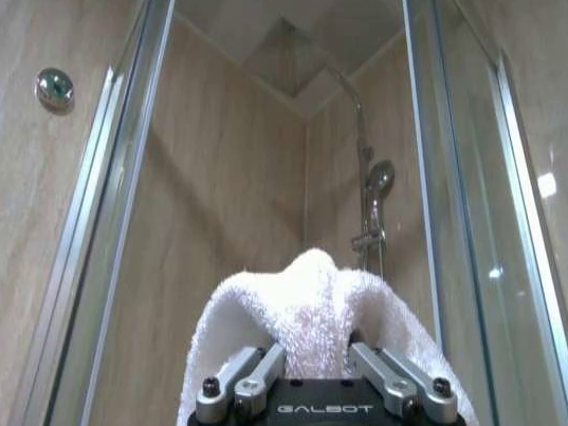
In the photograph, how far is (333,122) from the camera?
1547mm

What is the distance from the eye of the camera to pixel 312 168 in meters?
1.579

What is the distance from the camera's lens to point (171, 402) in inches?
39.48

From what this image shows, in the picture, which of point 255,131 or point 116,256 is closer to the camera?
point 116,256

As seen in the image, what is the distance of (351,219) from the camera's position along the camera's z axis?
1.286 m

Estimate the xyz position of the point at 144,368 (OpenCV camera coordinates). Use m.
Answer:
(-0.400, 0.336, 0.983)

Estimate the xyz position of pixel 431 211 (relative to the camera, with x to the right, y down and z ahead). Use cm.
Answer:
(23.1, -0.1, 52.6)

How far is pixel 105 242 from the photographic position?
615mm

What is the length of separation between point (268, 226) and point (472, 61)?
0.857 metres

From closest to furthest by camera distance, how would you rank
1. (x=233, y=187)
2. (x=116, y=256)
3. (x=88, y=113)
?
1. (x=116, y=256)
2. (x=88, y=113)
3. (x=233, y=187)

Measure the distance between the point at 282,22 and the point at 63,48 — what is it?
69.8 centimetres

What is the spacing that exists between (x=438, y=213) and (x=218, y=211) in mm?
915

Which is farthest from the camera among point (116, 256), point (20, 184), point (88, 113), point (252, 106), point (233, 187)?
point (252, 106)

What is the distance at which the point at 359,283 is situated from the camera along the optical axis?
0.193m

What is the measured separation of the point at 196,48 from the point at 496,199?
1191 millimetres

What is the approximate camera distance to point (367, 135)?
4.345ft

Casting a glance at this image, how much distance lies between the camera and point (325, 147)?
1.545m

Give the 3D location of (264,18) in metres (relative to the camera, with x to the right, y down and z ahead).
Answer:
(-0.058, -0.460, 1.099)

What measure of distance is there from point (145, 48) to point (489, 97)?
2.842 ft

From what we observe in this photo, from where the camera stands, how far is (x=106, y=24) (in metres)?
1.231

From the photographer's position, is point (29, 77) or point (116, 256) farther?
point (29, 77)

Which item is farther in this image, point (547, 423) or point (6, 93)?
point (6, 93)

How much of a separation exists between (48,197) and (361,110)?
109.8 cm
